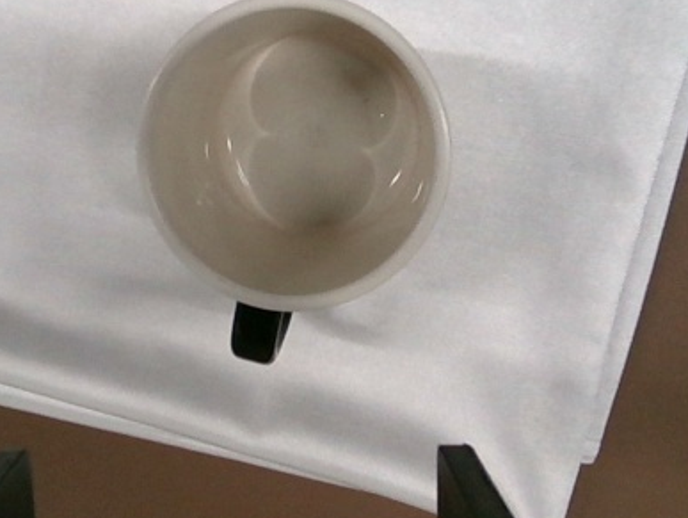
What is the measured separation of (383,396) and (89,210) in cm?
15.1

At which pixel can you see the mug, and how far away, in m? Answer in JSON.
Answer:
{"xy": [296, 150], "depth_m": 0.286}

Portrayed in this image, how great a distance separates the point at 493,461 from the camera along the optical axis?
30.0 cm

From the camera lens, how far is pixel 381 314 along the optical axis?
11.67 inches

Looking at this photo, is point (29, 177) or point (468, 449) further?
point (29, 177)

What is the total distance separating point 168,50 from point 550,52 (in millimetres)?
155

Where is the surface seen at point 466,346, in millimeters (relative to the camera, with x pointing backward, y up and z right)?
(-296, -36, 50)

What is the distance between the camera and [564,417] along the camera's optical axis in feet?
0.974

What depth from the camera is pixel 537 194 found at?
11.09 inches

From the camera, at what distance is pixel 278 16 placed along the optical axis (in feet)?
0.846

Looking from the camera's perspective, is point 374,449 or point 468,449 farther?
point 374,449

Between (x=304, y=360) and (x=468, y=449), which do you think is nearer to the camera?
(x=468, y=449)

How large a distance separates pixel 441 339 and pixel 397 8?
13.7 cm

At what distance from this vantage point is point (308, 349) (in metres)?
0.301

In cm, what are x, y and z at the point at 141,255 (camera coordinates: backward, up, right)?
(-29.8, 0.2, -9.0)

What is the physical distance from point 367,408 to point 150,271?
111mm

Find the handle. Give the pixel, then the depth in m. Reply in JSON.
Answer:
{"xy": [262, 331], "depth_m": 0.248}

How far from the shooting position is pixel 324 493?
320 millimetres

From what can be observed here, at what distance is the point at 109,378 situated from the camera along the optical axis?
0.306 meters
